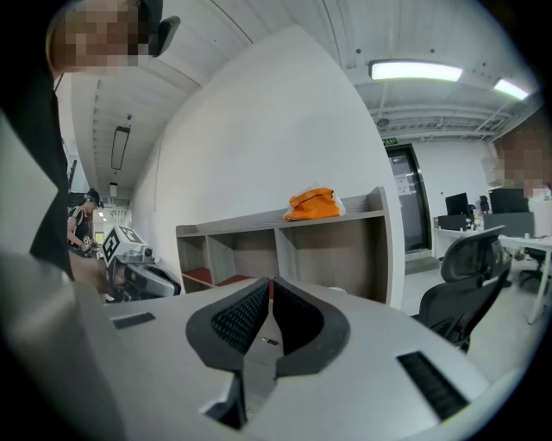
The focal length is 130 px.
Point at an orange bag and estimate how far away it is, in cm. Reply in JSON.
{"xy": [316, 205], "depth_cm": 33.7}
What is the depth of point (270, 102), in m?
0.50
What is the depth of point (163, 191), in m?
1.07
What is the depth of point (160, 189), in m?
1.12
